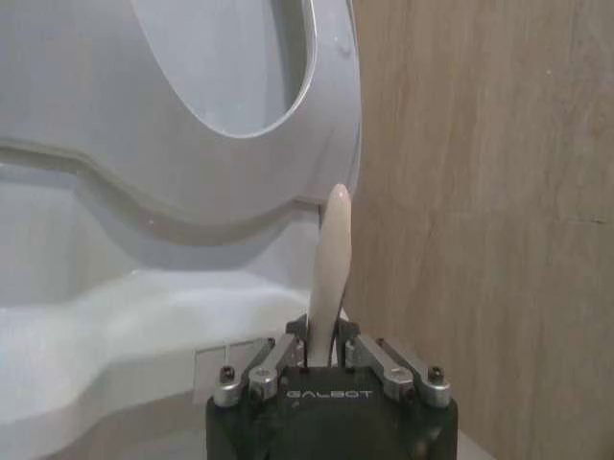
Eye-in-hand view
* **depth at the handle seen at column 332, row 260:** 19.5 cm
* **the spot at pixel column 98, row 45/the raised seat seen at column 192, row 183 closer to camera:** the spot at pixel column 98, row 45
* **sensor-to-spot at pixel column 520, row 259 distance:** 55.4 cm
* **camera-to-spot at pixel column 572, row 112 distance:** 50.9 cm
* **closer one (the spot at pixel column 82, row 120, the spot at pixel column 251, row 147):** the spot at pixel column 82, row 120
